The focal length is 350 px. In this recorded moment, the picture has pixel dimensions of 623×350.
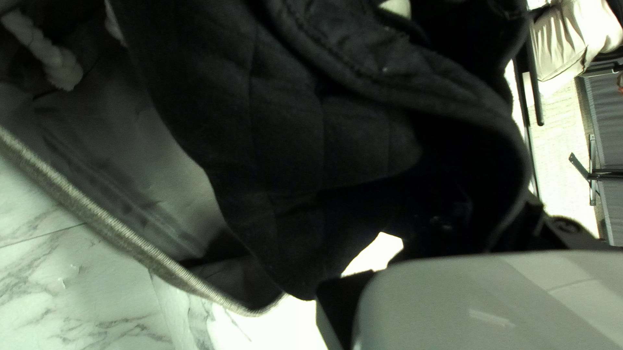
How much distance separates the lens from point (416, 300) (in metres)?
0.07

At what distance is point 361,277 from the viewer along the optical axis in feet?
0.33

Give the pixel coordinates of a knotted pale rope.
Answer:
(55, 61)

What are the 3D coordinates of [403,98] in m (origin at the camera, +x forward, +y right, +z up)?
(0.106, 0.028, 0.026)

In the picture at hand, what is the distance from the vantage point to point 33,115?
32.9cm

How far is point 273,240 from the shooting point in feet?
0.45

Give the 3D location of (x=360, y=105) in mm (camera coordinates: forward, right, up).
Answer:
(111, 15, 25)

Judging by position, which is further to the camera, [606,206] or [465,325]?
[606,206]

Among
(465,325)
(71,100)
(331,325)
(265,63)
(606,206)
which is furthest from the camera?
(606,206)

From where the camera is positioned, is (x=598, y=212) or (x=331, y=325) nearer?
(x=331, y=325)

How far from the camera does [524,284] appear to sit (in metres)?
0.07

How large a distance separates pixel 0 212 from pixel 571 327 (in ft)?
1.42

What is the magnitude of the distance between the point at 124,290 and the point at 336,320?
357 mm

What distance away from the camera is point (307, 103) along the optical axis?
0.369ft

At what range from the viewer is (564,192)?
7.132 feet

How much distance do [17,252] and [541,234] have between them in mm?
422

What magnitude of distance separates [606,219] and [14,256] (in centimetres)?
300.0

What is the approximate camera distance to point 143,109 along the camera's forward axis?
368 mm
